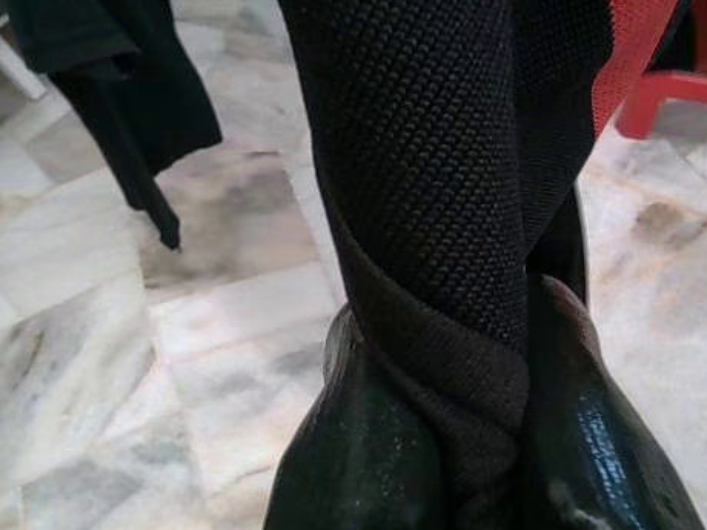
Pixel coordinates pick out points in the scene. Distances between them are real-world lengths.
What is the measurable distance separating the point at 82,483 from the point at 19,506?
9.3 centimetres

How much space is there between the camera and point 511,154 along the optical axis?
0.196ft

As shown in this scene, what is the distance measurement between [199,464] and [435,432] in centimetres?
89.1

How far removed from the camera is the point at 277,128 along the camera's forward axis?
120.6 centimetres

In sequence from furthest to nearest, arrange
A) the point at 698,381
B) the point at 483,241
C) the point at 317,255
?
the point at 317,255
the point at 698,381
the point at 483,241

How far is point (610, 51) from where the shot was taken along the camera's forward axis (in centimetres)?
7.5

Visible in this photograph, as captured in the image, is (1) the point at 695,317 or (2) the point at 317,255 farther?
(2) the point at 317,255

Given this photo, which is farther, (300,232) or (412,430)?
(300,232)

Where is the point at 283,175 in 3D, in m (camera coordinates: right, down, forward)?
(-0.123, -0.159, 1.134)

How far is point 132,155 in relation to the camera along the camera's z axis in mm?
841

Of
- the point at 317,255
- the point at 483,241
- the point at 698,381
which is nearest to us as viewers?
the point at 483,241

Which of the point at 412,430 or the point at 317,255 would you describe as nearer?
the point at 412,430

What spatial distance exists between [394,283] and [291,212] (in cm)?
103.0

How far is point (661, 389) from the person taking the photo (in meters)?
0.796

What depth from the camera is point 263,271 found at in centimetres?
102.9

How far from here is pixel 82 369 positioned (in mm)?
1011

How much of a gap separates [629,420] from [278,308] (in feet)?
3.080

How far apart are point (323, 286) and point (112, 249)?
40.5 centimetres

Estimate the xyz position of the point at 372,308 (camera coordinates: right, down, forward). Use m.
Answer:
(0.002, 0.004, 0.062)

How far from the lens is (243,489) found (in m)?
0.852

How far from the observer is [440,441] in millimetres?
61

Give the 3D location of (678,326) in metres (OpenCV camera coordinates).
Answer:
(0.456, 0.086, 0.835)

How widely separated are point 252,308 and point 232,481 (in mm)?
265
